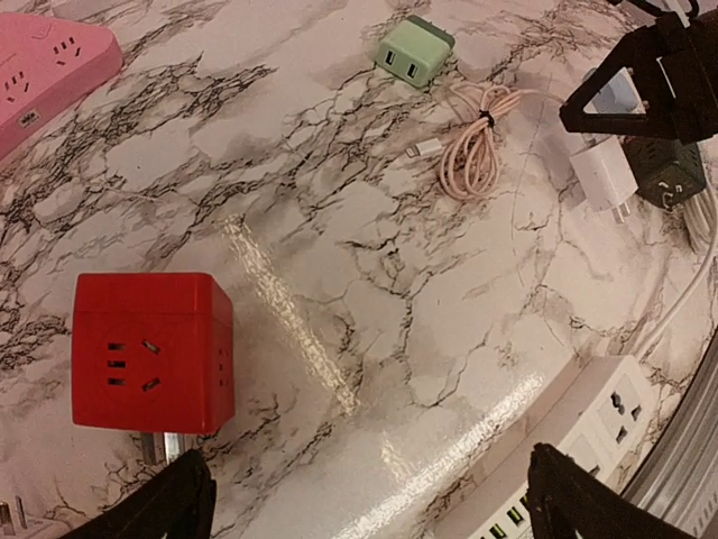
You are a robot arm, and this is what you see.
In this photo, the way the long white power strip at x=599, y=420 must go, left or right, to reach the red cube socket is left.
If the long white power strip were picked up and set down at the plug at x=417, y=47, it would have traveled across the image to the left.
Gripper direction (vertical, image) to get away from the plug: down.
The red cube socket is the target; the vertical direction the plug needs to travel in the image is down.
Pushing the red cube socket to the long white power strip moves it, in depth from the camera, farther
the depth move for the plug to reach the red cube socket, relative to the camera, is closer
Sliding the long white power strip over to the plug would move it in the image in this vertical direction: up.
